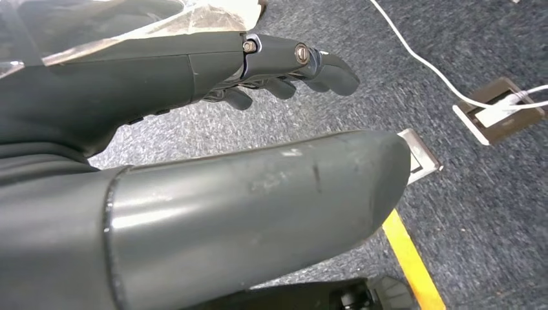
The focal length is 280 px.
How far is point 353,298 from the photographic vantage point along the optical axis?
0.26 metres
